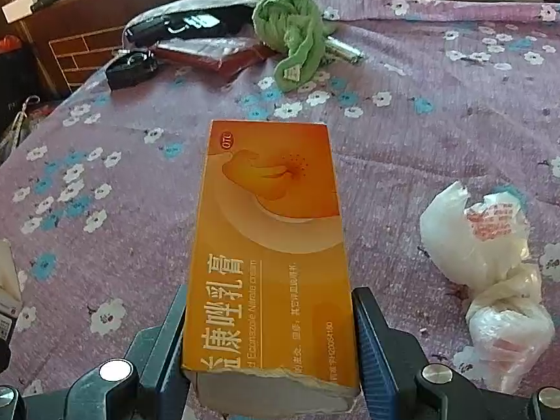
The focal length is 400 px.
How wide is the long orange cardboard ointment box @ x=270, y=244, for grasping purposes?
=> about 1.8 inches
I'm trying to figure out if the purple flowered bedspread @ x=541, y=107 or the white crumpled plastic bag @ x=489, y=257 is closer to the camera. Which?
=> the white crumpled plastic bag
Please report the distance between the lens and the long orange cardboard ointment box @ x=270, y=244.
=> about 4.5 inches
